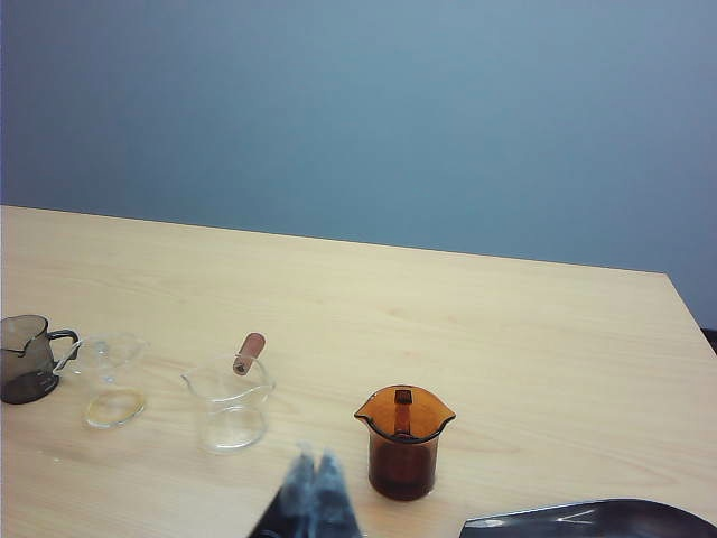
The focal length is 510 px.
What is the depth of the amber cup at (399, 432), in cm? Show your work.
Actual span: about 8.0 cm
Endpoints: (380, 493), (414, 386)
Apparent span = sqrt((414 - 380)^2 + (493 - 386)^2) = 112 px
Depth = focal length * actual span / apparent span = 510 * 8.0 / 112 = 36.4 cm
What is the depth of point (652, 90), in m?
0.77
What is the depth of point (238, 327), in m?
0.57
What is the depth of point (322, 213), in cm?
93.2
